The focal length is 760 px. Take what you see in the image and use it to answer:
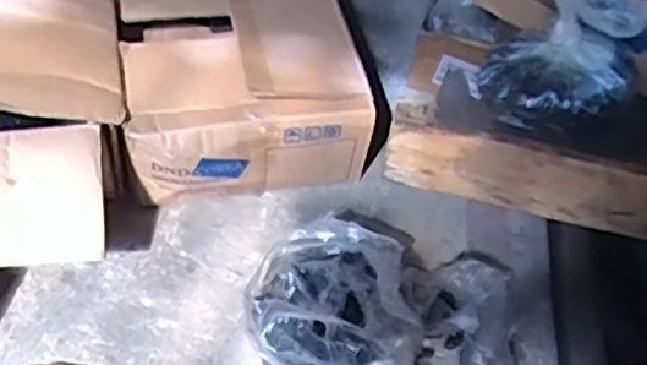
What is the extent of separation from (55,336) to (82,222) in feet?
0.39

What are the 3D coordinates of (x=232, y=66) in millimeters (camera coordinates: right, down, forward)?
(-101, -129, 854)

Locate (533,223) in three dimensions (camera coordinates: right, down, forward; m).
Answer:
(0.250, 0.049, 0.907)

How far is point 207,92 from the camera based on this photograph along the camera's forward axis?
85.3cm

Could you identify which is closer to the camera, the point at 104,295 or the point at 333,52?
the point at 104,295

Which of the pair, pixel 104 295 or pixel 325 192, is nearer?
pixel 104 295

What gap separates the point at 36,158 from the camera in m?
0.77

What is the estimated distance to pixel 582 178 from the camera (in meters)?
0.79

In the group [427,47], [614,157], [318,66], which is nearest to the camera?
[614,157]

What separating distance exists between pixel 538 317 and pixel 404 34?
51.1cm

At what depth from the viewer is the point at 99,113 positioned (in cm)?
79.7

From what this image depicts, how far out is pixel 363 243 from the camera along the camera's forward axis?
782 mm

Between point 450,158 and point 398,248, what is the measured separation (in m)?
0.11

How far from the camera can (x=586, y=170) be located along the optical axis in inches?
30.67

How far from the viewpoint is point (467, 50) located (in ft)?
3.33

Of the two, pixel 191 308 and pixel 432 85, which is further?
pixel 432 85

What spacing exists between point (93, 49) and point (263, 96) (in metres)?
0.20

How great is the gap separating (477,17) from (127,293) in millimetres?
577

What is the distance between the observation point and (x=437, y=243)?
0.90 m

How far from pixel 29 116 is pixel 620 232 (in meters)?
0.63

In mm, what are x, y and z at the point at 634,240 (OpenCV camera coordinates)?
(337, 63, 827)

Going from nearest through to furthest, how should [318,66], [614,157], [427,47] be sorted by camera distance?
1. [614,157]
2. [318,66]
3. [427,47]

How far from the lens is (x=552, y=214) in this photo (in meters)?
0.83
